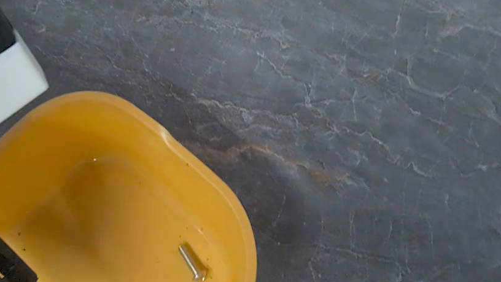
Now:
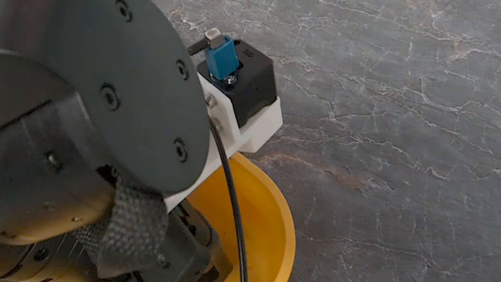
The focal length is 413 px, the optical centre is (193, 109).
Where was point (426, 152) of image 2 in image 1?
[408, 145]
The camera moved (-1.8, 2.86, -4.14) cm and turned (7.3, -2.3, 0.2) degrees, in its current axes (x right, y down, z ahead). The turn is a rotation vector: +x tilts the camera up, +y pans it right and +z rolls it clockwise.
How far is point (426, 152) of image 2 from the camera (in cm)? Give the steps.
In image 1: (408, 145)
Lens distortion: small
With the camera's turn undone = (408, 145) rotated by (-7.3, 2.3, -0.2) degrees = (434, 200)
Parallax in y = 200 - 152 = 48 px
Pixels from centre = 200 - 109 = 91 px
Depth = (focal length * move down - pixels from centre * move ahead) / parallax = (413 * 2.86 - 91 * (-4.14)) / 48 = (1181.18 - (-376.74)) / 48 = 1557.92 / 48 = 32.5 cm
